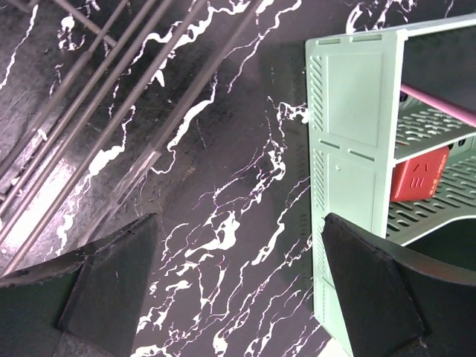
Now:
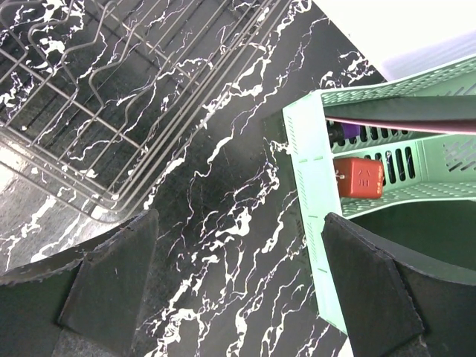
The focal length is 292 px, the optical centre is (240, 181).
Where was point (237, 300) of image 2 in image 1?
[216, 323]
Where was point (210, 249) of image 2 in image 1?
[178, 274]
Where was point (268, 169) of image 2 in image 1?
[270, 151]
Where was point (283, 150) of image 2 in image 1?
[298, 117]
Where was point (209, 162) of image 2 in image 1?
[171, 148]
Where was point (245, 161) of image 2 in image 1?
[235, 140]
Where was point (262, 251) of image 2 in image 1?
[252, 263]
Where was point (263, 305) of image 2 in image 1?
[249, 320]
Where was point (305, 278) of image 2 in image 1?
[303, 283]
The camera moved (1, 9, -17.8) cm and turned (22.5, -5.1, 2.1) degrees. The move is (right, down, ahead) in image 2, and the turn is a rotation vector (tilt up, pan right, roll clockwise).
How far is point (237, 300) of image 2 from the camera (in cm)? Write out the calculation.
Match in image 1: (216, 323)
Lens distortion: small
With the camera's turn undone = (216, 323) rotated by (-22.5, 5.1, -2.1) degrees = (248, 510)
Shift in y = 510 - 300 = 210 px
Pixels from centre = 510 - 181 = 329 px
Depth = (focal length · move down - pixels from centre · move ahead) / shift = (292 · 9 - 329 · (-17.8)) / 210 = (2628 - (-5856.2)) / 210 = 8484.2 / 210 = 40.4 cm
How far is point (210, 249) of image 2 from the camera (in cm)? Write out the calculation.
Match in image 1: (178, 274)
Lens distortion: small
With the camera's turn undone = (178, 274) rotated by (-22.5, 5.1, -2.1) degrees = (200, 427)
Shift in y = 427 - 249 = 178 px
Pixels from centre = 427 - 181 = 246 px
Depth = (focal length · move down - pixels from centre · move ahead) / shift = (292 · 9 - 246 · (-17.8)) / 178 = (2628 - (-4378.8)) / 178 = 7006.8 / 178 = 39.4 cm
